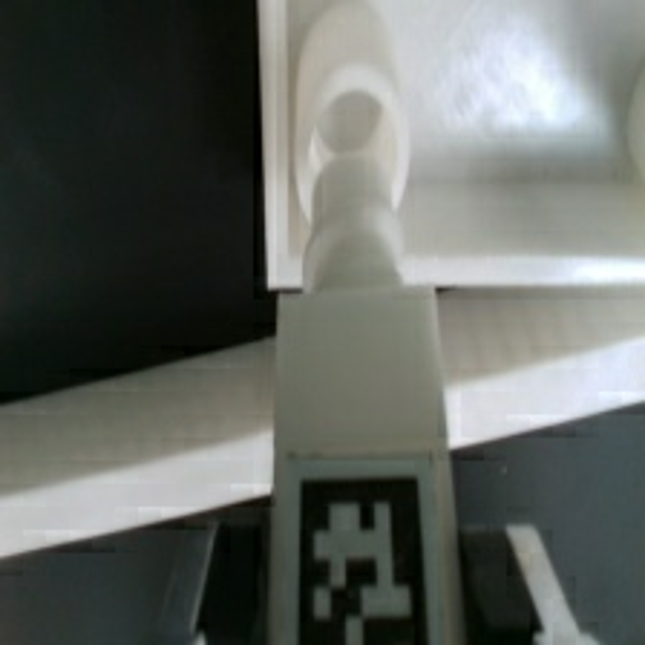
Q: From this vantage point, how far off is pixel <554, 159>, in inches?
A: 6.5
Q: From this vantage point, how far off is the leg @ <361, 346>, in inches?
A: 3.1
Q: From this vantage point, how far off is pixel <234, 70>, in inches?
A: 5.8
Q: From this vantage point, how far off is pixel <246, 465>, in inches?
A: 6.9
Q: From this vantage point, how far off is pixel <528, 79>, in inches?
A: 6.0
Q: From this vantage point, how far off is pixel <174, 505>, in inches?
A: 7.2
